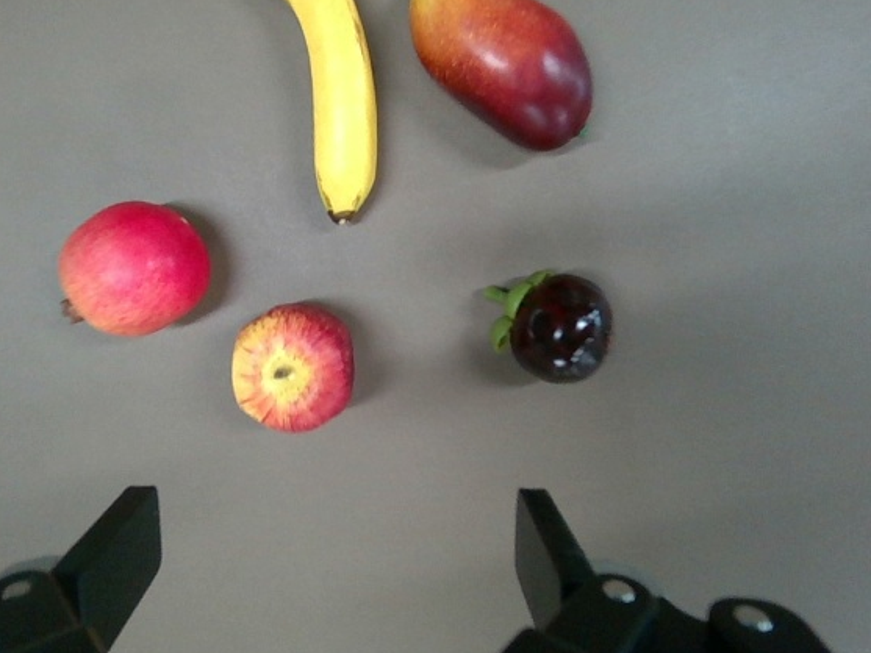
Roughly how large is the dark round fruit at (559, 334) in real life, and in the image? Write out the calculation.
True size ≈ 5.8 cm
Opposite edges: (545, 378), (579, 277)
Size in the image = √((579 − 545)² + (378 − 277)²) = 107 px
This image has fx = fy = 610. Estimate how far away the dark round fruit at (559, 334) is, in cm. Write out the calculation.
Distance from the camera = focal length × true size / size in the image = 610 × 5.8 / 107 = 33.1 cm
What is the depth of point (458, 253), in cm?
37.2
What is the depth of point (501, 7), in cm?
30.7
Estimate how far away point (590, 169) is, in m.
0.36
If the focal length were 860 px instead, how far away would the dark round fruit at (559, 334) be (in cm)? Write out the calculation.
Distance from the camera = focal length × true size / size in the image = 860 × 5.8 / 107 = 46.6 cm
